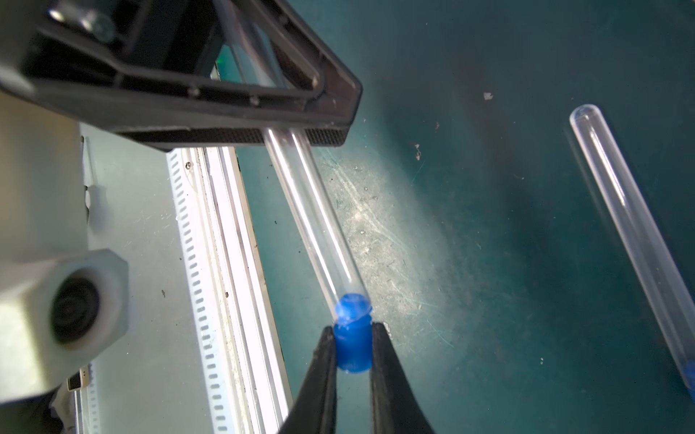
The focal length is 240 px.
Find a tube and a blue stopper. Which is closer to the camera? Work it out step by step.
Tube: at (594, 136), depth ≈ 15.0 cm
Blue stopper: at (351, 329), depth ≈ 8.4 cm
Compare the depths: 8.4 < 15.0
Closer: blue stopper
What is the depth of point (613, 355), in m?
0.14
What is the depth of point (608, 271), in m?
0.14
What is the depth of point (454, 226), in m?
0.18
